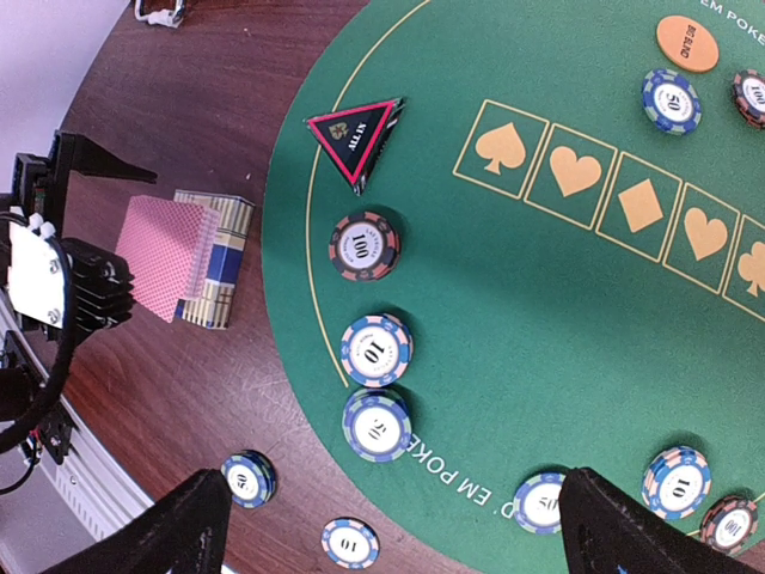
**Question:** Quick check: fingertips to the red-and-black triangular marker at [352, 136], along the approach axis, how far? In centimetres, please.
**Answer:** 19.7 centimetres

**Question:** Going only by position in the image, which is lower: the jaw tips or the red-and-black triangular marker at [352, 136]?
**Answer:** The jaw tips

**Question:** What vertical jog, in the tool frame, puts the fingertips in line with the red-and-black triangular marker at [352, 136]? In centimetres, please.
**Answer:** Up 7.4 centimetres

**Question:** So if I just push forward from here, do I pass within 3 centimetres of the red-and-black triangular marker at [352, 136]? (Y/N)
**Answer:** N

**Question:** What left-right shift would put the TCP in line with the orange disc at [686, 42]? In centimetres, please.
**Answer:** Right 20.4 centimetres

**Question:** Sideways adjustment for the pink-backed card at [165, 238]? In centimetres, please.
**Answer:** Left 15.6 centimetres

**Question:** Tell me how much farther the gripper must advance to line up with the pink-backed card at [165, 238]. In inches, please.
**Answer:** 7.0 inches

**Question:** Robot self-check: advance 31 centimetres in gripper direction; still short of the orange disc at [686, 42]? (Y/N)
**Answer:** N

